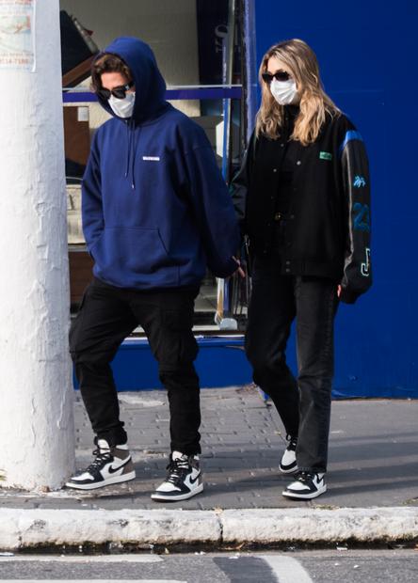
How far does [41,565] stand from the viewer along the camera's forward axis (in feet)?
30.5

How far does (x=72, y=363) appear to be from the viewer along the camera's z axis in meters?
11.8

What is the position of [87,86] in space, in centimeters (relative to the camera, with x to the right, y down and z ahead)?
(-80, -134, 1608)

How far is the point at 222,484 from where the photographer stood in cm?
1125

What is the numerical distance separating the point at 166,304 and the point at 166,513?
1.03 meters

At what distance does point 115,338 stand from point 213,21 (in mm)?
5664

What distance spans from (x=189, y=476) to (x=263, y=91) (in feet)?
5.76

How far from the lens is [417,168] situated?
1548 centimetres

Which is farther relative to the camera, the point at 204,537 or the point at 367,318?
the point at 367,318

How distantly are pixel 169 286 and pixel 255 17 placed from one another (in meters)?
5.05

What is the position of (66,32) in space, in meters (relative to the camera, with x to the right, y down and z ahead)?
(-0.93, -1.69, 16.08)

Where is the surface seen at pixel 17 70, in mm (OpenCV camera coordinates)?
(-824, -953, 10595)

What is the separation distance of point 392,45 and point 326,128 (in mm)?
4830

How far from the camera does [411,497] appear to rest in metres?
10.8

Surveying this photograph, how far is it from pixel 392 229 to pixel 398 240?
0.08 metres

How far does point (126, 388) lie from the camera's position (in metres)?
16.0

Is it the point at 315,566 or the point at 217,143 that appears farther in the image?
the point at 217,143

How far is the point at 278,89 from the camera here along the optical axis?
10733 millimetres

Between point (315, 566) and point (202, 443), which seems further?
point (202, 443)

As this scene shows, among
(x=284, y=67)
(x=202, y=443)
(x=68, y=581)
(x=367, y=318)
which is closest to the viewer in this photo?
(x=68, y=581)

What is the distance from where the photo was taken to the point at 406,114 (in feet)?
50.4

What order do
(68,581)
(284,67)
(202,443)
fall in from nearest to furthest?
(68,581) < (284,67) < (202,443)

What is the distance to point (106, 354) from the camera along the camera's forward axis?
10.9 metres
